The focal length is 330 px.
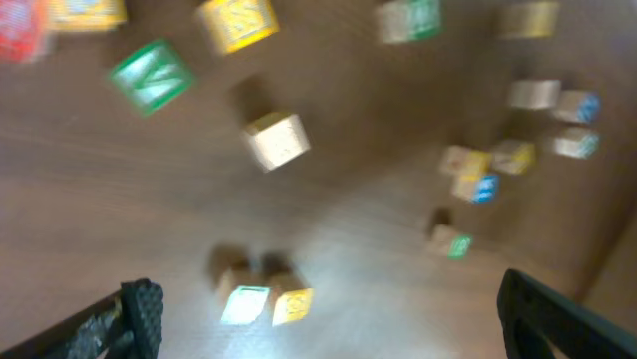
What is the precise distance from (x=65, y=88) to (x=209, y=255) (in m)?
0.157

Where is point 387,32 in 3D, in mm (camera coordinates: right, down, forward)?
(61, -129, 284)

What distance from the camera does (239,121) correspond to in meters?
0.251

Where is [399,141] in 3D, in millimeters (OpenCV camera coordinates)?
(83, -39, 333)

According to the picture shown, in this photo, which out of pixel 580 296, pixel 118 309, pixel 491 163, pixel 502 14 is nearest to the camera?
pixel 118 309

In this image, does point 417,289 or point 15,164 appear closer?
point 15,164

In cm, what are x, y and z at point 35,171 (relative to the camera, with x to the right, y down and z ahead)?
(-17.7, -0.5, 20.2)

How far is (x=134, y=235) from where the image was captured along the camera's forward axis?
0.242 meters

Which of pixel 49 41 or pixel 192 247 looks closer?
pixel 49 41

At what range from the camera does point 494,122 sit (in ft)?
1.291

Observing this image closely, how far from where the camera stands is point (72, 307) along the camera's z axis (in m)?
0.238

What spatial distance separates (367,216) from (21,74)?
0.959 feet

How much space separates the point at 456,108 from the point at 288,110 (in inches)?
7.83

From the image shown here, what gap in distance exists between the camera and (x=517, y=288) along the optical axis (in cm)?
8.4

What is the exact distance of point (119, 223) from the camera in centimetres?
23.4

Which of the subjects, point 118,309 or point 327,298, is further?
point 327,298

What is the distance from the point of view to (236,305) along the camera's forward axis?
0.268 meters

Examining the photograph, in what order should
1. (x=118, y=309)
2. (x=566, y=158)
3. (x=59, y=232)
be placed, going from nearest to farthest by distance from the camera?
(x=118, y=309) < (x=59, y=232) < (x=566, y=158)

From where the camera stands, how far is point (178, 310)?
27.9cm

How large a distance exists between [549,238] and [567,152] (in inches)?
7.00

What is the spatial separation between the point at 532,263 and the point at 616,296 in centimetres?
34.8

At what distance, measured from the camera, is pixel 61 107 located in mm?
197

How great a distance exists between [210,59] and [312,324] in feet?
0.947
